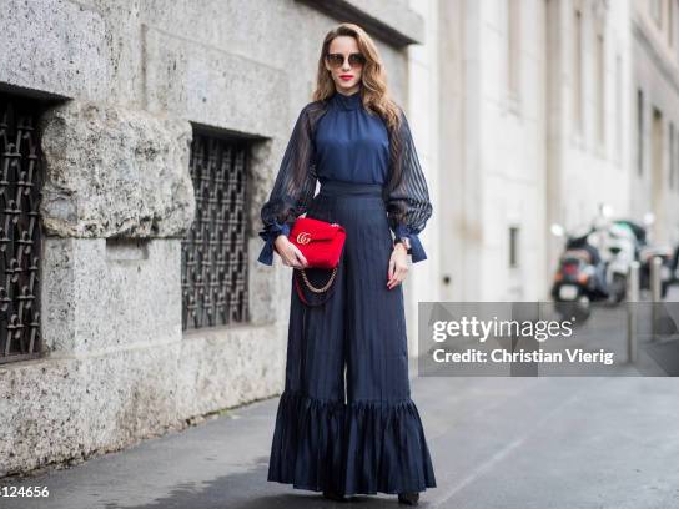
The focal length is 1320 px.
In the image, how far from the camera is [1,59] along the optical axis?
5609 millimetres

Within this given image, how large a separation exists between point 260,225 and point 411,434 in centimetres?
372

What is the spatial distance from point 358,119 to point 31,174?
1.83 meters

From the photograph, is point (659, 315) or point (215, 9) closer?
point (215, 9)

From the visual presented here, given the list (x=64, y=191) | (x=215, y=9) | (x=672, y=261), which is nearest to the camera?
(x=64, y=191)

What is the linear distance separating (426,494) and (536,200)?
505 inches

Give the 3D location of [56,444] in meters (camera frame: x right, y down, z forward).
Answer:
(-1.29, 0.87, 6.06)

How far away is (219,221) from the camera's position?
8.52 meters

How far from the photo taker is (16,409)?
571 cm

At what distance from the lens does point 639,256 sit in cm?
2039

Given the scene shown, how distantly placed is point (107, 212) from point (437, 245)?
6.72 metres

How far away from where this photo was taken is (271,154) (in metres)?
8.76

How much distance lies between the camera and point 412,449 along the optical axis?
523 cm

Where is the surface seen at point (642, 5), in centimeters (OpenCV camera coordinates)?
(717, -590, 3127)

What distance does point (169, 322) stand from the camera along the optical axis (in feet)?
23.9

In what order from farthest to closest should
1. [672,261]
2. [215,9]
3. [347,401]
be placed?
[672,261], [215,9], [347,401]

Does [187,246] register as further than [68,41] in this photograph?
Yes

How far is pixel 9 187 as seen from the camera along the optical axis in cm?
618

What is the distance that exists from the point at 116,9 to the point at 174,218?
1.22 metres

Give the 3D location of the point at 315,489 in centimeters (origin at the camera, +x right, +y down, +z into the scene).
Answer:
(-10, 94, 530)

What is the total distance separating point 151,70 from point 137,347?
147 cm

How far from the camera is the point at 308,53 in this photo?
9439 mm

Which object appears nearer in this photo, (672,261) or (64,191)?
(64,191)
